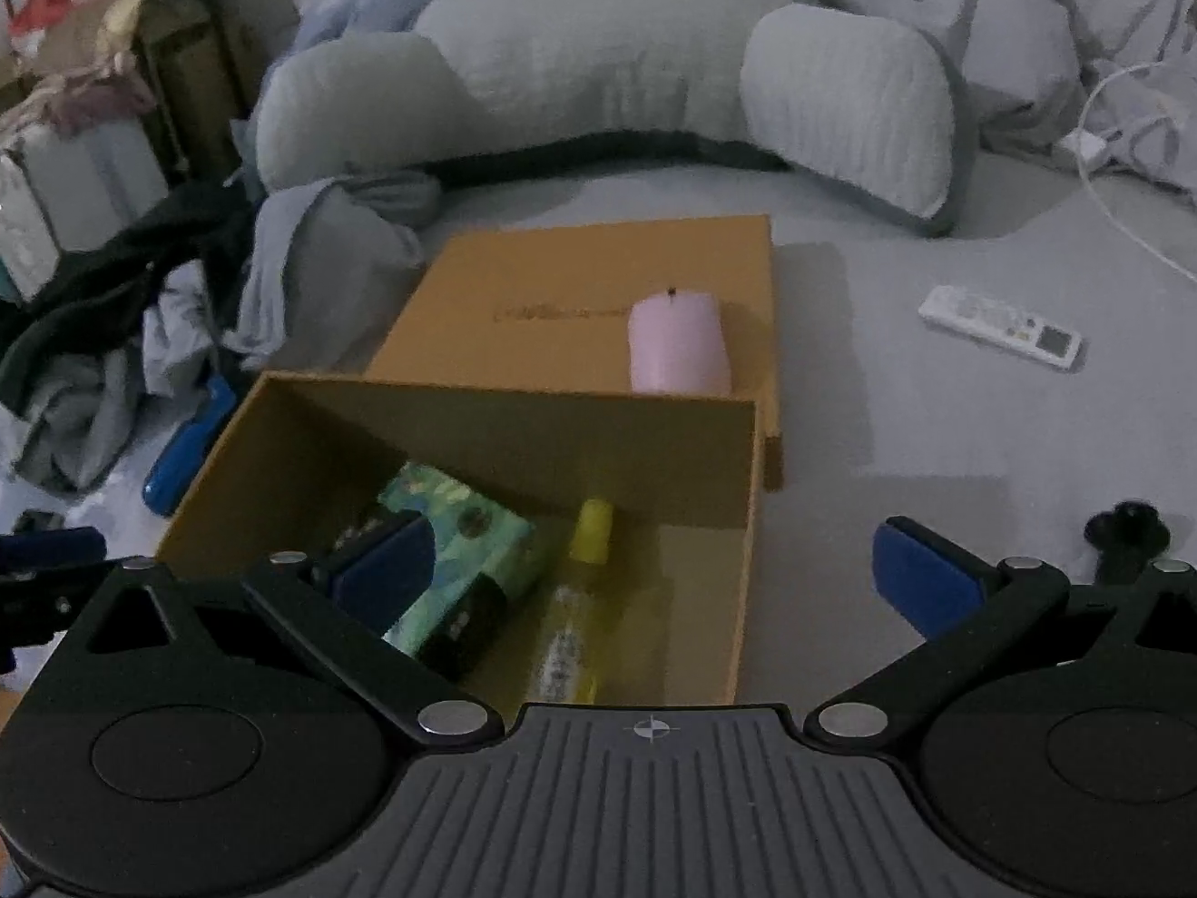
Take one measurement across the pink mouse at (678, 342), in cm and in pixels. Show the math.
True span ≈ 6.0 cm
Opposite edges: (626, 342), (725, 342)
Span in pixels = 725 - 626 = 99 px
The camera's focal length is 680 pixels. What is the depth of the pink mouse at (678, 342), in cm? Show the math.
Depth = focal length * true span / span in pixels = 680 * 6.0 / 99 = 41.2 cm
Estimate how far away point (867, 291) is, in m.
0.533
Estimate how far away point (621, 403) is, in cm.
31.4
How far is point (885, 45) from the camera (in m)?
0.541
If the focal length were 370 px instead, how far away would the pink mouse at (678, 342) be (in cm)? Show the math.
Depth = focal length * true span / span in pixels = 370 * 6.0 / 99 = 22.4 cm
